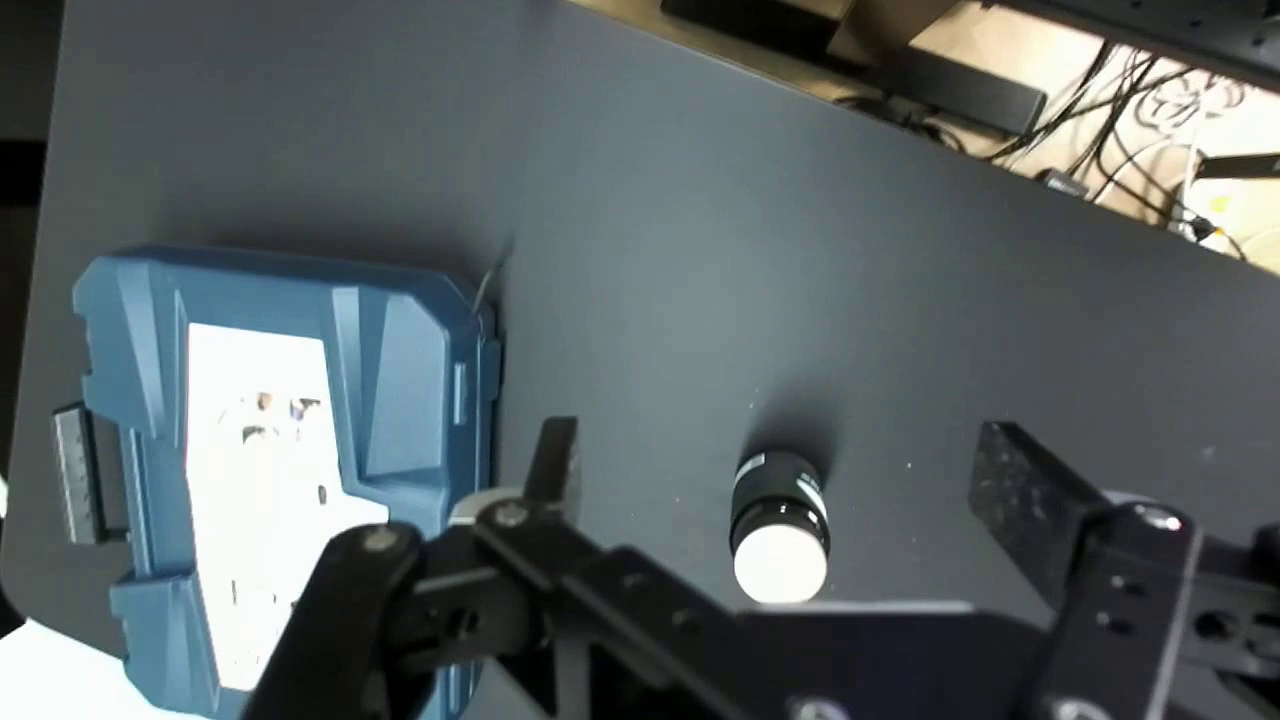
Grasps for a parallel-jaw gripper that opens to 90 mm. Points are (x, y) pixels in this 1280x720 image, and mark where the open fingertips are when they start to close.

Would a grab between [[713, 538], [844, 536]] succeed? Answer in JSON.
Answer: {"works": true}

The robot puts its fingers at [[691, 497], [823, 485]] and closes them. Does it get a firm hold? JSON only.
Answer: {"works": false, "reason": "slips"}

